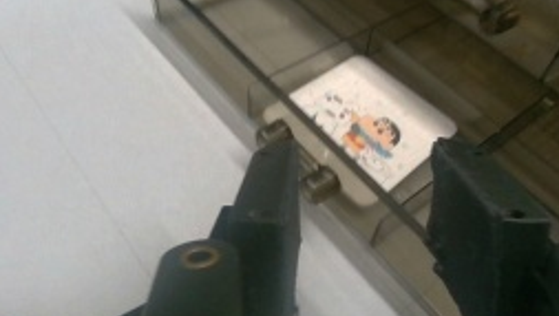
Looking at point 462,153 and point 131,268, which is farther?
point 131,268

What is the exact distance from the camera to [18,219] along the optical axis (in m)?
0.17

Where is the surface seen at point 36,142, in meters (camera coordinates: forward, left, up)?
(0.184, 0.088, 0.006)

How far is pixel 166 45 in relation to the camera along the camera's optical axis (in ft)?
0.73

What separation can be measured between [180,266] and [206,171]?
0.368ft

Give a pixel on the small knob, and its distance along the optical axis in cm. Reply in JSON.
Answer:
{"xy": [319, 184], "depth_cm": 15.7}

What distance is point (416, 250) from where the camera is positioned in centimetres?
14.0

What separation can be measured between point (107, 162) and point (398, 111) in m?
0.11

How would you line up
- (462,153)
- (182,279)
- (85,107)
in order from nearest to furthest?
1. (182,279)
2. (462,153)
3. (85,107)

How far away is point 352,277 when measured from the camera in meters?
0.16

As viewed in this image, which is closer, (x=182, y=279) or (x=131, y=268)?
(x=182, y=279)

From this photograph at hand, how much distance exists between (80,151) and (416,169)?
12.5 centimetres

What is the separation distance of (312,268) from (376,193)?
35 mm

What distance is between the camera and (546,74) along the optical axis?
6.47 inches

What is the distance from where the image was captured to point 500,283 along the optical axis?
0.07 meters

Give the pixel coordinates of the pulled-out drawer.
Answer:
[222,29]

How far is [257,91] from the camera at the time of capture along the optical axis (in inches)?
6.99

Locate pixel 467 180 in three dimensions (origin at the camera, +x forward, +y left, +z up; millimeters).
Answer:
(85, -34, -4)

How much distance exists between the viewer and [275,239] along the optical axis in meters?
0.08
